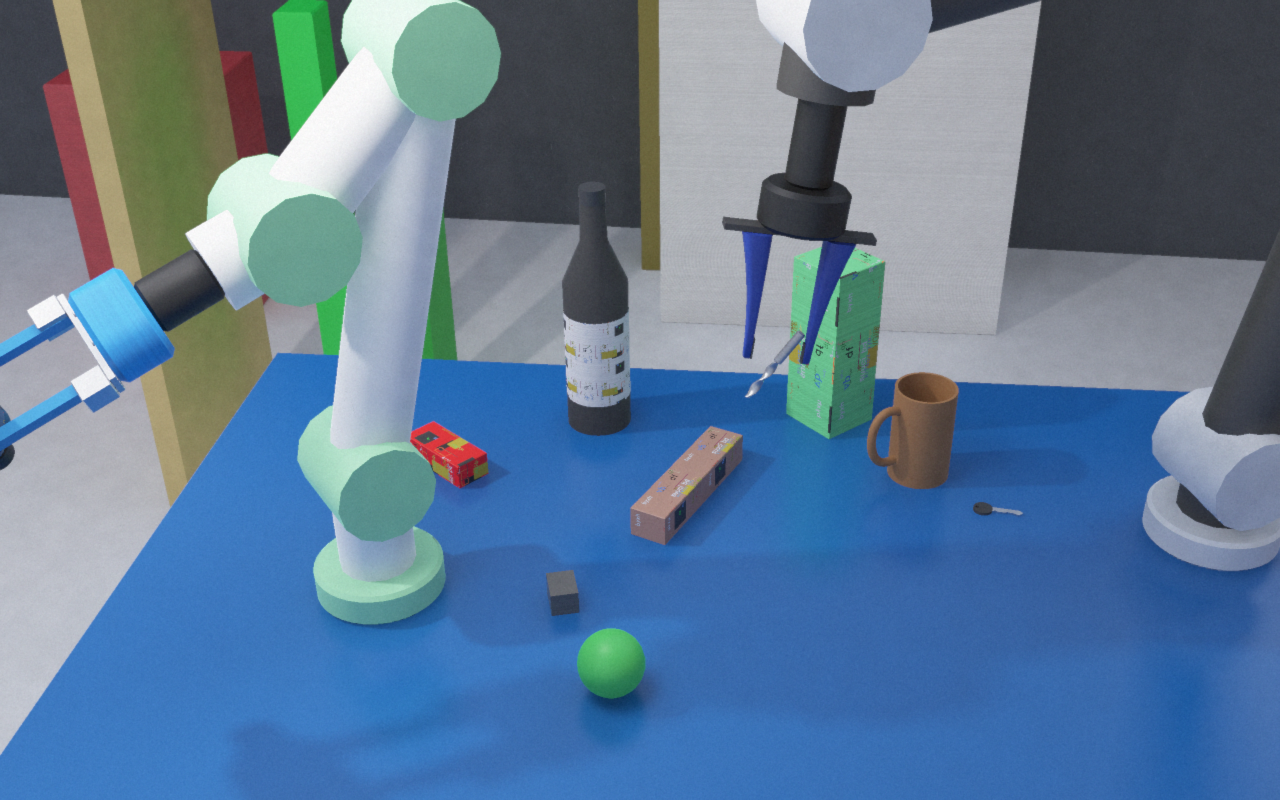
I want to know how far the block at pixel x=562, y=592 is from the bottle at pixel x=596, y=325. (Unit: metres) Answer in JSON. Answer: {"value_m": 0.3}
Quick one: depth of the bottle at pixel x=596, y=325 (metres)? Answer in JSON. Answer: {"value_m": 1.6}
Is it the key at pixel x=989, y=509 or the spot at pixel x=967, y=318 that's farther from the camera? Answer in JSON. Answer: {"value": "spot at pixel x=967, y=318"}
